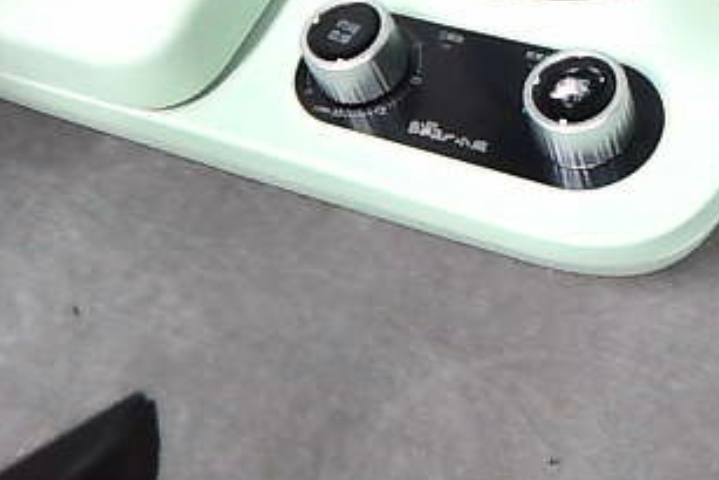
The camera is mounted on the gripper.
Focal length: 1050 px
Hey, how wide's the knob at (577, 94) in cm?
3.3 cm
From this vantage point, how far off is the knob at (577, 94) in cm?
32.6 cm
